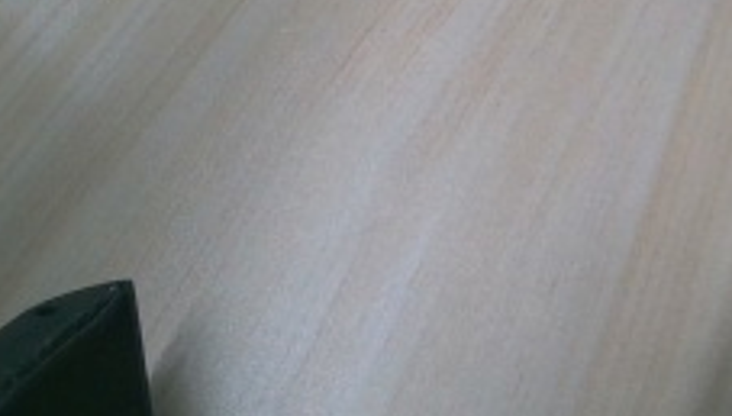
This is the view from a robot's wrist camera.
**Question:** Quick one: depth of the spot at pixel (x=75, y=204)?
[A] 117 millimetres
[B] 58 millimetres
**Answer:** A

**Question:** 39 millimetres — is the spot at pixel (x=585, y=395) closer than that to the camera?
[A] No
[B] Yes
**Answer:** A

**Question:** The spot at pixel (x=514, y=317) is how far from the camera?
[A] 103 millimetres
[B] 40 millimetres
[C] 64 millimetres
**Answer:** A

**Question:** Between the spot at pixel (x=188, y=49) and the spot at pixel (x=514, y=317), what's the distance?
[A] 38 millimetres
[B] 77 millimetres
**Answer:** B

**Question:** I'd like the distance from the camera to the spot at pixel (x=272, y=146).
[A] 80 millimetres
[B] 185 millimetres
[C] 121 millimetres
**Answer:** C

